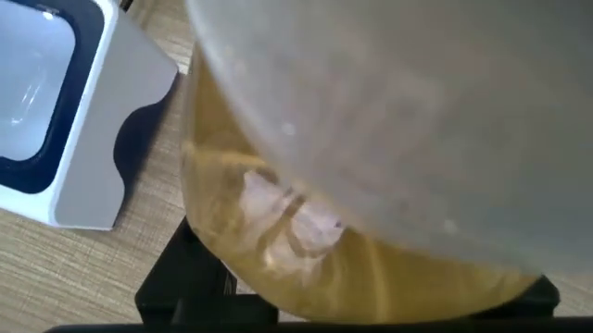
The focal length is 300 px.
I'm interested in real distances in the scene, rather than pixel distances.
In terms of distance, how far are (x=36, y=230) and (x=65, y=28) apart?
0.12 metres

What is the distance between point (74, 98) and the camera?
0.12m

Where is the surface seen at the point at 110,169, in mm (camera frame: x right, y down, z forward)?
(-92, 3, 147)

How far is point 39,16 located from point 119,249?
12.6 cm

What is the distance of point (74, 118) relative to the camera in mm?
125

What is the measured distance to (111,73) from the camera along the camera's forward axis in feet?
0.43

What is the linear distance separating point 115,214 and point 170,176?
0.04 meters

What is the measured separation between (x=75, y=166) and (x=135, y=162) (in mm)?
45

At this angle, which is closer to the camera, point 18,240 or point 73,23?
point 73,23

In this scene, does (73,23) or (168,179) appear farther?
(168,179)

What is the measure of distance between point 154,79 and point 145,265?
108mm

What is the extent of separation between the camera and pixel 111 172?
149 millimetres

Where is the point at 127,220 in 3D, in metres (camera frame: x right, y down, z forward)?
(-0.103, 0.034, 0.182)

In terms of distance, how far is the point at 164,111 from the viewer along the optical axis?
0.18 metres

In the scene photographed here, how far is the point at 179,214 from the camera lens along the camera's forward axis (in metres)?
0.18

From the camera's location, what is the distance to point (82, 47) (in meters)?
0.13

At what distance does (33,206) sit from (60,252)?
0.07 m

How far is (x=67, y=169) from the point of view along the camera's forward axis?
12.5cm

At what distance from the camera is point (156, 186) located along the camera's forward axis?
0.19 m

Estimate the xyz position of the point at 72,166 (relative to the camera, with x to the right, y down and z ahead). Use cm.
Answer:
(-9.5, 0.1, 12.7)

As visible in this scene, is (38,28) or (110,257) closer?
(38,28)
